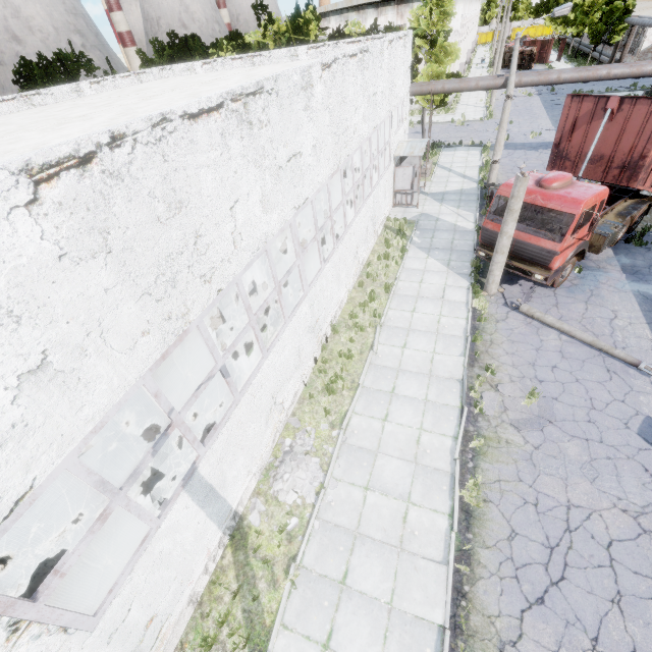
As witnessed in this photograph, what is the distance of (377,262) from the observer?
15.8 meters

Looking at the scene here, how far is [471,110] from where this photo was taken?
36375 mm

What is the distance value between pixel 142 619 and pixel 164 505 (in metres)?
1.81

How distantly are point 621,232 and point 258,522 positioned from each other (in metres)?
18.0

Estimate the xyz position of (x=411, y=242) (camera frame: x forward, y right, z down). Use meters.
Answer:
(16.72, 4.36, -4.26)

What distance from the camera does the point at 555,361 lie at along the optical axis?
33.8 feet

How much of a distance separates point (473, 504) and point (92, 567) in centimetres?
891

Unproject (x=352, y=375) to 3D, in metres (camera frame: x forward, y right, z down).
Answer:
(10.84, 0.90, 1.64)

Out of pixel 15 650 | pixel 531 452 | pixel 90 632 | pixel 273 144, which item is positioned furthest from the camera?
pixel 531 452

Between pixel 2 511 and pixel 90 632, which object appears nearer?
pixel 2 511

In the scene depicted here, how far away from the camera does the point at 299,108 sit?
772cm

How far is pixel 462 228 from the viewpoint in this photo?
56.3ft

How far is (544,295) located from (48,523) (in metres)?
17.3

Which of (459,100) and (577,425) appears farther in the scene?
(459,100)

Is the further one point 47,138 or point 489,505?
point 47,138

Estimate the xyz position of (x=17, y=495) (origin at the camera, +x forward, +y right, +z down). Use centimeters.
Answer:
(346, -327, 180)

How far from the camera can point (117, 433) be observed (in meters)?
10.1

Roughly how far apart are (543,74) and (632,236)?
34.7 feet

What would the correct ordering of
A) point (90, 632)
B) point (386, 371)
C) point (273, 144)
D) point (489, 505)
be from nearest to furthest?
point (90, 632), point (273, 144), point (489, 505), point (386, 371)

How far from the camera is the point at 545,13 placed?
6825cm

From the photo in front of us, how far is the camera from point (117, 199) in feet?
13.1

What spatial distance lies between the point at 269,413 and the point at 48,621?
5.21m

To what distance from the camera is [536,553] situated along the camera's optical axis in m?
6.81
